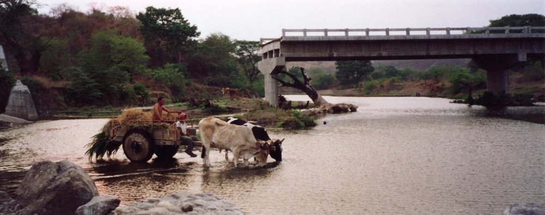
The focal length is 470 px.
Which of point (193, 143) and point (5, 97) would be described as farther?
point (5, 97)

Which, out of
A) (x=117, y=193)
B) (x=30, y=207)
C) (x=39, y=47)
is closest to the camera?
(x=30, y=207)

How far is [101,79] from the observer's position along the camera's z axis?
4744cm

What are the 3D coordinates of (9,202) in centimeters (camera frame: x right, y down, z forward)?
(-544, 197, 978)

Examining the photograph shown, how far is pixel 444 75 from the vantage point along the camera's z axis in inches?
3019

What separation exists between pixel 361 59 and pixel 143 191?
31.1 meters

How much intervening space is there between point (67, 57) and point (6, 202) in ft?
164

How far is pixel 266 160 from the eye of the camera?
1461cm

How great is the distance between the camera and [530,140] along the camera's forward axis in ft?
61.5

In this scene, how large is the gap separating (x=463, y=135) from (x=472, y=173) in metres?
9.00

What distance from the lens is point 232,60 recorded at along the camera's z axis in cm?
7981

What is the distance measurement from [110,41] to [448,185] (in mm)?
51897

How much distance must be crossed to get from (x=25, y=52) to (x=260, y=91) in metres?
37.2

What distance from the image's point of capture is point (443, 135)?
2156cm

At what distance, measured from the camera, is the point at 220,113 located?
37781 mm

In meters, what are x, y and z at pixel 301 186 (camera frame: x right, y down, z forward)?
(0.70, 1.95, 11.56)

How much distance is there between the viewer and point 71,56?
191ft

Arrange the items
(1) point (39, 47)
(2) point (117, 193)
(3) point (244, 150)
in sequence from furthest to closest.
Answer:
(1) point (39, 47) → (3) point (244, 150) → (2) point (117, 193)

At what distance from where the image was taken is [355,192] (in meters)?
10.9

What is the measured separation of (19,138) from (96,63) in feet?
98.1

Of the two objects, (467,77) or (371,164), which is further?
(467,77)

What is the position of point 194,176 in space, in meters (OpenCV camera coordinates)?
(-2.13, 1.88, 12.96)

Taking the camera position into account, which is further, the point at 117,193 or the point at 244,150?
the point at 244,150
